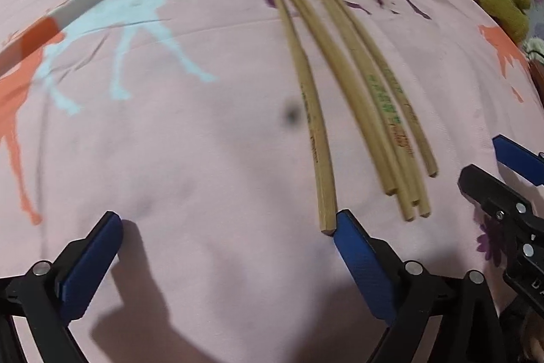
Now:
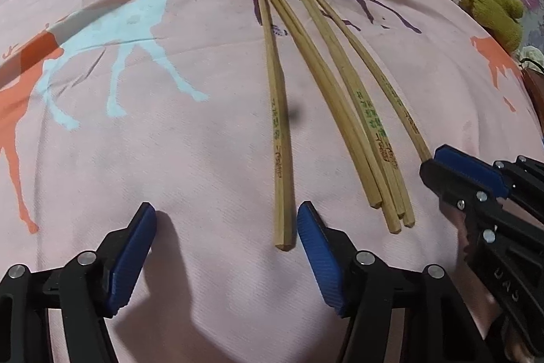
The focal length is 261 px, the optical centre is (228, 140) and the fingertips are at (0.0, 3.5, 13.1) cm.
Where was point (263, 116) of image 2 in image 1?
[274, 97]
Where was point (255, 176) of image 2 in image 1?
[265, 158]
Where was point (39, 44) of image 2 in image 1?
[40, 29]
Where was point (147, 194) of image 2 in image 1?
[151, 179]
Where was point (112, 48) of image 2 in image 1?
[116, 30]
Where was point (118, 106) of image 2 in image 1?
[122, 89]
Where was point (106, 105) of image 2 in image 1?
[110, 88]
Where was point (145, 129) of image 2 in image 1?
[150, 111]
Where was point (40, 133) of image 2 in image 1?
[41, 119]
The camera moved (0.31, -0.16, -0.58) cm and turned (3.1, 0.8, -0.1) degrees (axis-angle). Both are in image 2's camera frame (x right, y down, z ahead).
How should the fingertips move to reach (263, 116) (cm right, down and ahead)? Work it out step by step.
In image 1: (274, 97)
Lens distortion: small
Without the rotation = (274, 97) rotated by (-3.1, -0.8, 0.1) degrees = (270, 112)
Parallax in x = 270 − 263 = 7 px, too small to triangulate
Depth ≈ 14.9 cm
Right of the camera = (x − centre x) × depth ÷ focal length = (263 − 228) × 14.9 ÷ 261 = 2.0 cm
Down from the camera = (y − centre y) × depth ÷ focal length = (116 − 140) × 14.9 ÷ 261 = -1.4 cm
From the fingertips = (right, down, depth) − fingertips = (2.0, -1.4, 14.9) − (0.0, 3.5, 13.1) = (2.0, -4.9, 1.8) cm
Between the fingers? no
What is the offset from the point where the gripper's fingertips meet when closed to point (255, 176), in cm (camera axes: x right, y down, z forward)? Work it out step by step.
In image 1: (265, 158)
Lens distortion: small
Without the rotation = (265, 158) rotated by (-3.1, -0.8, 0.1) degrees = (261, 172)
Parallax in x = 261 − 255 = 6 px, too small to triangulate
Depth ≈ 13.1 cm
Right of the camera = (x − centre x) × depth ÷ focal length = (255 − 228) × 13.1 ÷ 261 = 1.4 cm
Down from the camera = (y − centre y) × depth ÷ focal length = (176 − 140) × 13.1 ÷ 261 = 1.8 cm
From the fingertips = (right, down, depth) − fingertips = (1.4, 1.8, 13.1) − (0.0, 3.5, 13.1) = (1.4, -1.7, 0.0) cm
Between the fingers? maybe
